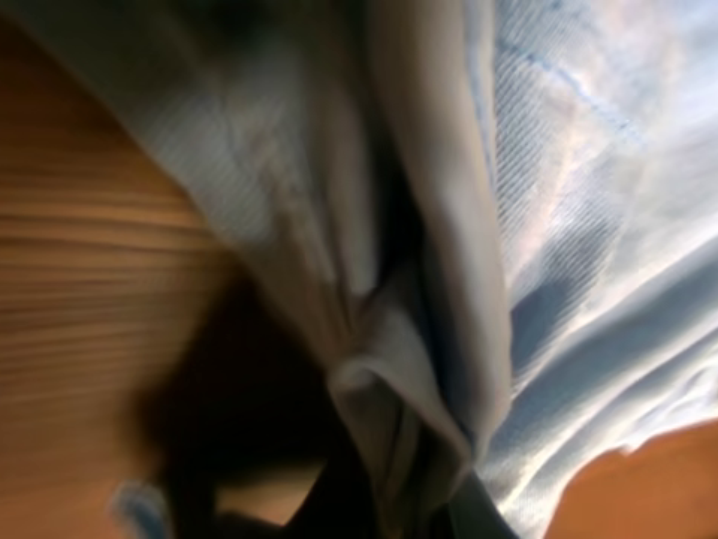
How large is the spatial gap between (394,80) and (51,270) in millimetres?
74

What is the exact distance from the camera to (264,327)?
0.12 meters

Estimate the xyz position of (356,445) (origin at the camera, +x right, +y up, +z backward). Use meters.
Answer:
(0.000, -0.029, -0.080)

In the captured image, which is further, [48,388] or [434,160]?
[48,388]

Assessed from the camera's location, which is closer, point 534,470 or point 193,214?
point 193,214

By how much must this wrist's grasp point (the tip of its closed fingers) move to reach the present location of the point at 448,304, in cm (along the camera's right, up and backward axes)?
(1.1, 2.7, -0.1)

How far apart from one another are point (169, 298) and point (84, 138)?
3.7 centimetres

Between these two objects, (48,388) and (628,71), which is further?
(48,388)

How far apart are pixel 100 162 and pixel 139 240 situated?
17 mm

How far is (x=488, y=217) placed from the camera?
94mm

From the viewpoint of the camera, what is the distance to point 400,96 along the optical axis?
8.3 centimetres

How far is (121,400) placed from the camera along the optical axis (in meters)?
0.12

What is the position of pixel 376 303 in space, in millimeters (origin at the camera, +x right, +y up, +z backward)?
(4, -7, -98)

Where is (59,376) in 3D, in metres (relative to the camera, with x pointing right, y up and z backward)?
(-0.067, -0.024, -0.114)

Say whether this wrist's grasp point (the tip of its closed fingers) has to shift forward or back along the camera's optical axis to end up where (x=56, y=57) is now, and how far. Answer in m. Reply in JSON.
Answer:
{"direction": "back", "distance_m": 0.018}

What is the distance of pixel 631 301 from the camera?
0.15 m

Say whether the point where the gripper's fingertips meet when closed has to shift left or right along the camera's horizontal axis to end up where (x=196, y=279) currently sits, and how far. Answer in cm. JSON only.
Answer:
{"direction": "left", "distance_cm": 4.2}

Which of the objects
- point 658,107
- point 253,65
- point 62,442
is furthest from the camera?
point 62,442

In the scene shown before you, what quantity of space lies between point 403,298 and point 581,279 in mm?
61

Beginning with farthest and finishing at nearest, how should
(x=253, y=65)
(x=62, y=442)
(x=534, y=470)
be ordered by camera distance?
(x=534, y=470) → (x=62, y=442) → (x=253, y=65)

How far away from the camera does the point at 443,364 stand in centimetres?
9.9

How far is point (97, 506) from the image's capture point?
0.474 feet

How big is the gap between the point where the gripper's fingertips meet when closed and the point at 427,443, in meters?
0.02

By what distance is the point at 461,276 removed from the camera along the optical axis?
94mm

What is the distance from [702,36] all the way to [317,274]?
0.307ft

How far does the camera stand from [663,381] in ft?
0.59

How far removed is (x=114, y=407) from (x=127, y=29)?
88 mm
